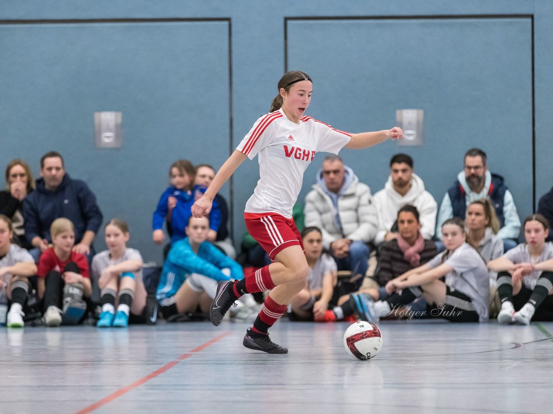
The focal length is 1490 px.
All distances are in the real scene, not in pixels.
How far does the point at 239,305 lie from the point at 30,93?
571 cm

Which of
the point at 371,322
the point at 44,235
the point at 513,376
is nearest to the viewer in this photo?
the point at 513,376

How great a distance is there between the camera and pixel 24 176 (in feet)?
60.8

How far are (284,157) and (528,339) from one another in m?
2.79

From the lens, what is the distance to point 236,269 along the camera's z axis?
16.7m

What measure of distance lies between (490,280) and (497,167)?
162 inches

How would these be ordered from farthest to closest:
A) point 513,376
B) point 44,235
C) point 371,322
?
1. point 44,235
2. point 371,322
3. point 513,376

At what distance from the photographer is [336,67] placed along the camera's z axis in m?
20.4

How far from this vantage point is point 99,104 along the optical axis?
67.5ft

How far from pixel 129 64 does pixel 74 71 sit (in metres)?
0.77

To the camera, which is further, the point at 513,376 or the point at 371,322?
the point at 371,322

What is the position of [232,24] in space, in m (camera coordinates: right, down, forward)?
(-0.59, -2.48, 20.28)

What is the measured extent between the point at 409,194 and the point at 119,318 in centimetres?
456

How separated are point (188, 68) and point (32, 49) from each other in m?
2.14

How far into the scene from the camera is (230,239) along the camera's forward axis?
65.1 ft

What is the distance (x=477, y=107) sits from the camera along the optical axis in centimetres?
2024

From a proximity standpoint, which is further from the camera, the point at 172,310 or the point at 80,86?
the point at 80,86

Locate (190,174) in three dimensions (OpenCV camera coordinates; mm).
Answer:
(-1055, -394, 18211)

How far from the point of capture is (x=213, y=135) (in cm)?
2040

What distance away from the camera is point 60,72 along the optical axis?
67.2 feet

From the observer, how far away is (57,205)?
17.9m

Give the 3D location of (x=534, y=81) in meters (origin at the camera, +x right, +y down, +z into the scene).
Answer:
(3.49, -1.69, 20.17)

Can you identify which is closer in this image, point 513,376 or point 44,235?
point 513,376
